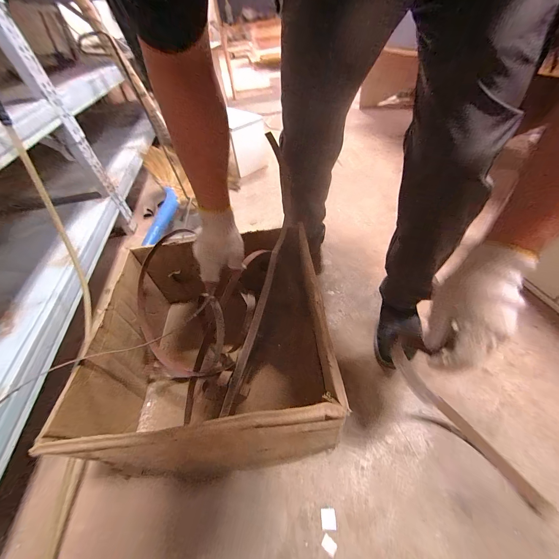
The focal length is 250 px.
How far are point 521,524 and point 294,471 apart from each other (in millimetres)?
353

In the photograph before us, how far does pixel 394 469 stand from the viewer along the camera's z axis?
0.438 metres

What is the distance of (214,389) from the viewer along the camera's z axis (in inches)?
21.55

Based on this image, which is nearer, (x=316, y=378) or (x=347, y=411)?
(x=347, y=411)

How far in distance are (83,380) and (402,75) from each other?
1407 millimetres

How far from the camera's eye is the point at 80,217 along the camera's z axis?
0.806m

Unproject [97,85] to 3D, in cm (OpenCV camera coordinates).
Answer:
(-69.0, -73.3, 93.1)

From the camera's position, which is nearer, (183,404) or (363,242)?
(183,404)

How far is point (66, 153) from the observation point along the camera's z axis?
77.2 cm

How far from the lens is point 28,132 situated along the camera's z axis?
598 mm

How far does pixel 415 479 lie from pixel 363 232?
722mm

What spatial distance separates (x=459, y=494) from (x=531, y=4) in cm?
65.2

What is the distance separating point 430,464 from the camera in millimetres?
436

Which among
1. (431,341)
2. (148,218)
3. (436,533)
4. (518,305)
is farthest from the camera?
(148,218)

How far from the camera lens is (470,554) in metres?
0.360

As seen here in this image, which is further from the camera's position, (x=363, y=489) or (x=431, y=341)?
(x=363, y=489)

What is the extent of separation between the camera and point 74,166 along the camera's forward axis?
92.1 cm

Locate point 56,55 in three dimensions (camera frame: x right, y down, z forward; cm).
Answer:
(-124.2, -124.9, 137.1)

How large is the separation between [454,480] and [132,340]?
2.157 feet

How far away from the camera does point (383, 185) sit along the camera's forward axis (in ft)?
3.402

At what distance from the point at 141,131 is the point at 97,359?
135.6cm

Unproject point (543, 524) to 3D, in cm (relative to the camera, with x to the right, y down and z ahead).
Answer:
(40.4, 37.5, 37.6)

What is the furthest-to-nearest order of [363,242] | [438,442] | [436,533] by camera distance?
[363,242] > [438,442] > [436,533]
